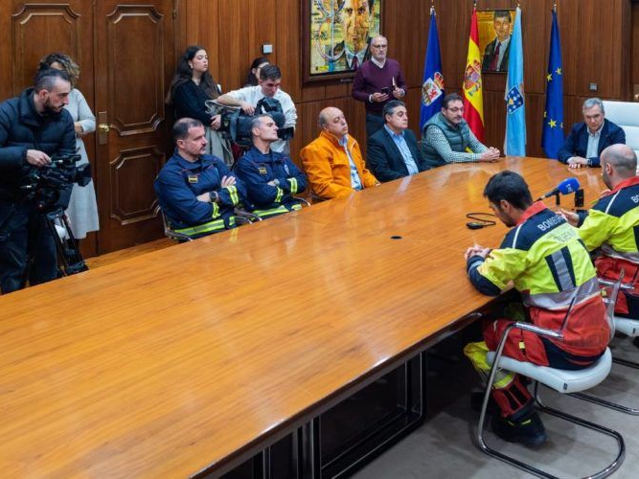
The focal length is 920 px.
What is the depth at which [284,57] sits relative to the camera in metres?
8.64

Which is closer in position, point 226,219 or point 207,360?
point 207,360

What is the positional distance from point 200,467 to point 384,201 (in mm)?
3428

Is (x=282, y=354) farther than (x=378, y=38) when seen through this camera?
No

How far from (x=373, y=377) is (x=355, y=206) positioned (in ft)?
8.33

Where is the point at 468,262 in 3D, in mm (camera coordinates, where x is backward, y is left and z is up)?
(-4052, -659, -104)

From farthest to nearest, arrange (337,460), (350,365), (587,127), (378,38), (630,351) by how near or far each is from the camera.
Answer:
(378,38), (587,127), (630,351), (337,460), (350,365)

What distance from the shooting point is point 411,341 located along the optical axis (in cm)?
332

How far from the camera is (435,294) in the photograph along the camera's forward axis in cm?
383

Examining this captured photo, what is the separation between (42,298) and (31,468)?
1.49 m

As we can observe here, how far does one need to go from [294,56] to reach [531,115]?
108 inches

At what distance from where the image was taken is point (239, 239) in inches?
188

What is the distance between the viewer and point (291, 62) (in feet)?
28.6

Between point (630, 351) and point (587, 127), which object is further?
point (587, 127)

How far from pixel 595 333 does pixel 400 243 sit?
1.21m

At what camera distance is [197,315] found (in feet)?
11.7

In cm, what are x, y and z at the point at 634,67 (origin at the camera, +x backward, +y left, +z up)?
(-903, -311, 169)

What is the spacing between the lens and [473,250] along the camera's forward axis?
413 cm

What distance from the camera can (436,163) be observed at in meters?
7.19

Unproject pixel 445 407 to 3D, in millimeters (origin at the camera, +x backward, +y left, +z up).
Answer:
(-4494, -614, -822)

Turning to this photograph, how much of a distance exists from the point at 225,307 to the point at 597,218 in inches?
76.1

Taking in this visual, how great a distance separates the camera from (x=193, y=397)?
111 inches

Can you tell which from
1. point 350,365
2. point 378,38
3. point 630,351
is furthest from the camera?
point 378,38
